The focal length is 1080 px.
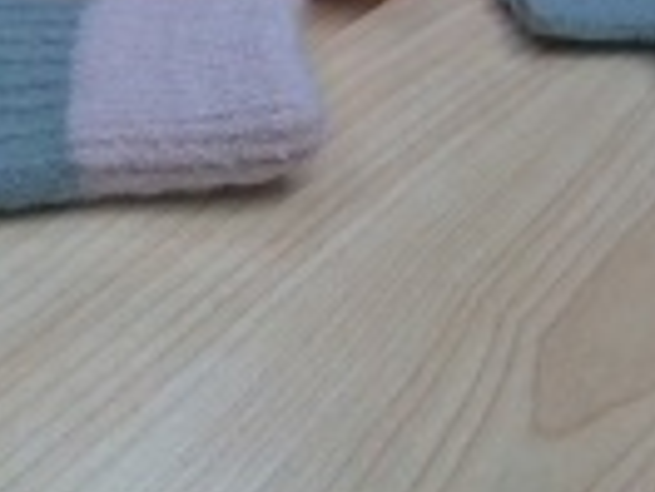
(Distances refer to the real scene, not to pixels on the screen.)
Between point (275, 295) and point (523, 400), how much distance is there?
0.047 meters

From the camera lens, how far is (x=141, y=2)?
10.58 inches

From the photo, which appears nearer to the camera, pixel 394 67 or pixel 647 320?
pixel 647 320

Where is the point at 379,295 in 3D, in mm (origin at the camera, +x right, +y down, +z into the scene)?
(9, 9, 207)

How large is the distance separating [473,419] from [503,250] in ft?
0.156

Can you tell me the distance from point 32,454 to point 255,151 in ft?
0.274

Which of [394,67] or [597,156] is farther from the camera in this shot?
[394,67]

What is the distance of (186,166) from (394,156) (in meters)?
0.050

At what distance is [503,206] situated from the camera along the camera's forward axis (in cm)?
23.4

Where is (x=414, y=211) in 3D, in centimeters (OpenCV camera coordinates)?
(1.7, -0.7, 23.0)

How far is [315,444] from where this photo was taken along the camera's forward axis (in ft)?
0.574

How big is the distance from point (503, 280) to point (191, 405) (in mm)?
68

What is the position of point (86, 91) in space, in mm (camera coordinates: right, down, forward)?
(-53, -34, 233)

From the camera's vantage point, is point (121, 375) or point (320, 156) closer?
point (121, 375)

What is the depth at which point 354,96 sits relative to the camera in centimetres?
26.6

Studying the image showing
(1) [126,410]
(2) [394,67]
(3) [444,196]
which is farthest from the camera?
(2) [394,67]

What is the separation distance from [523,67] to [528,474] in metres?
0.138

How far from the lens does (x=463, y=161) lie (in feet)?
0.809

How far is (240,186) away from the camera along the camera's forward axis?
0.762 ft

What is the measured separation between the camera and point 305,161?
241mm

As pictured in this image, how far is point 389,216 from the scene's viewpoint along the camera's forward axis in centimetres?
22.8

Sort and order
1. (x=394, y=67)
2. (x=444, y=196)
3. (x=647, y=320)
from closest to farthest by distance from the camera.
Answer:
1. (x=647, y=320)
2. (x=444, y=196)
3. (x=394, y=67)

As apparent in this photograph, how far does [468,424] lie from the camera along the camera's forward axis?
0.597 ft
